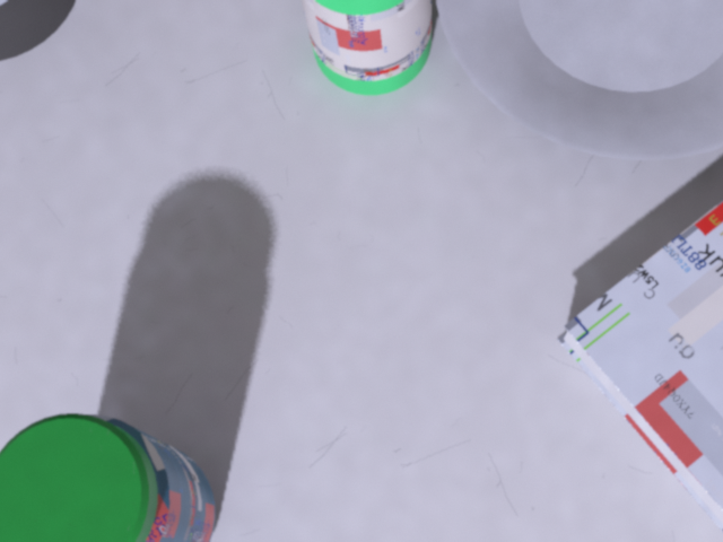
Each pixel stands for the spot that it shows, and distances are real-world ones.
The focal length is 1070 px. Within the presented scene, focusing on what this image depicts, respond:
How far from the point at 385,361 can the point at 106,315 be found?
0.125 meters

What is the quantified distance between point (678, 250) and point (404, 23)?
0.145 metres

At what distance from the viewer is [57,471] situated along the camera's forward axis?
1.133 ft

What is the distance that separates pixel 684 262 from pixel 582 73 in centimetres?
10.3

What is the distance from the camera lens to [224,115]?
49.1cm

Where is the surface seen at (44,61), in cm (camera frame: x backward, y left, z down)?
(-50.5, 15.1, -10.0)

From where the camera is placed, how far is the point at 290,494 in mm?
440

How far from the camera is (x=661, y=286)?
42.9cm

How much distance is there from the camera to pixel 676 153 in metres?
0.451

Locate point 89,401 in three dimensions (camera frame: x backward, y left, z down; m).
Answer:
(-0.457, 0.117, 0.056)

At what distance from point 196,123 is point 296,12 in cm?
7.2

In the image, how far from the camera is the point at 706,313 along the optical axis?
1.392 feet

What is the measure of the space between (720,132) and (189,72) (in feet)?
0.787

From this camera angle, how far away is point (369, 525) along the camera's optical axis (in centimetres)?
43.4

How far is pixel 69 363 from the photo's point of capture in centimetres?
46.3

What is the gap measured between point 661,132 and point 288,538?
233 millimetres

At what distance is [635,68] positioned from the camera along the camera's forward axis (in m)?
0.479

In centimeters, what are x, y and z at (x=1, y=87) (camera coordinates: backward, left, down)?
(-50.3, 17.0, -8.7)
